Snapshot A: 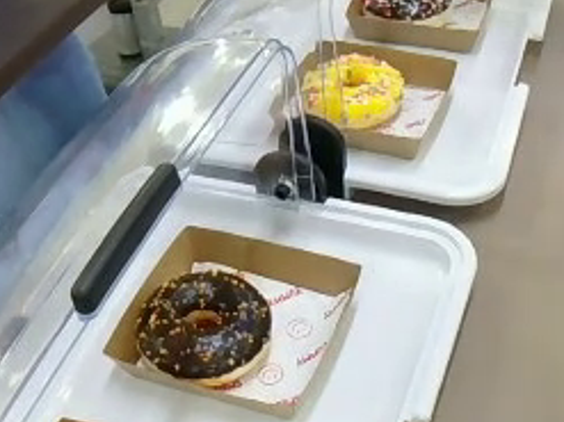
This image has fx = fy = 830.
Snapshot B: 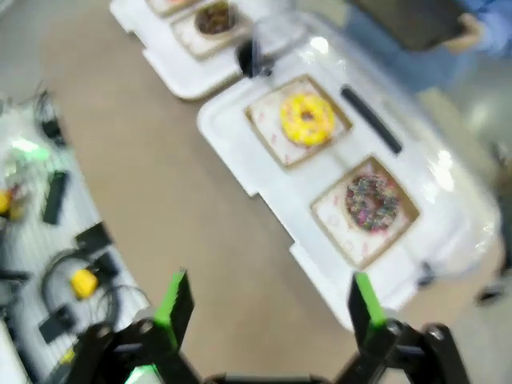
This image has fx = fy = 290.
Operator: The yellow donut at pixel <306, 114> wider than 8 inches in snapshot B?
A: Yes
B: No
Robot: B
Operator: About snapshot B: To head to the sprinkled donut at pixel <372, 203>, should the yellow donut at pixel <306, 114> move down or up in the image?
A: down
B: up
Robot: A
